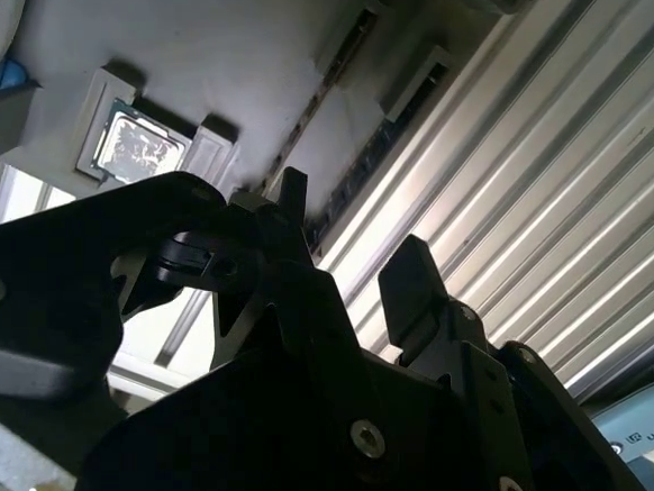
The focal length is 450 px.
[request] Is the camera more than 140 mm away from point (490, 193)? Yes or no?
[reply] Yes
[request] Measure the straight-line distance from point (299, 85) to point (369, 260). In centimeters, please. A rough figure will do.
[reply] 11 cm
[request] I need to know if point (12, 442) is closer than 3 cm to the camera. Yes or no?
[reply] No
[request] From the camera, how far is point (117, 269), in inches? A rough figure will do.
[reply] 3 in
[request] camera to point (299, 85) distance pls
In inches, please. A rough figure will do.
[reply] 8 in
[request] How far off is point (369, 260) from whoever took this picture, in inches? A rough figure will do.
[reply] 10 in
